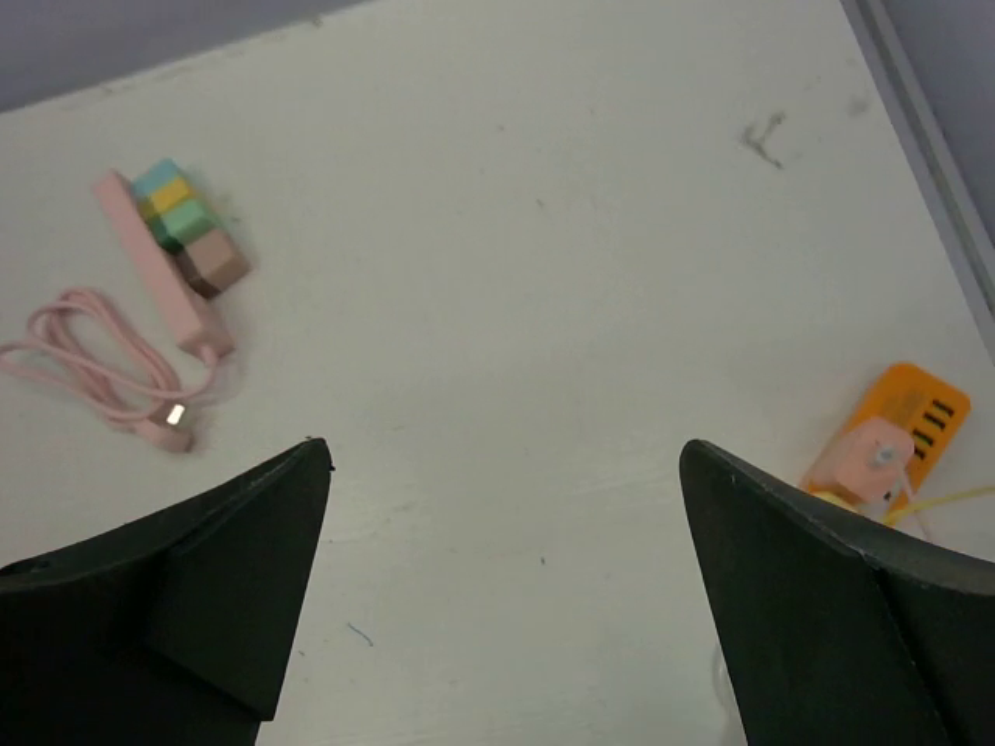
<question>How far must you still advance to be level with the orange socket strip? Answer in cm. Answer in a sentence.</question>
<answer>The axial distance from the jaws to the orange socket strip is 15.2 cm.</answer>
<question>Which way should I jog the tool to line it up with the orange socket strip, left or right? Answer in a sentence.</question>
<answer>Relative to the gripper, the orange socket strip is on the right.</answer>
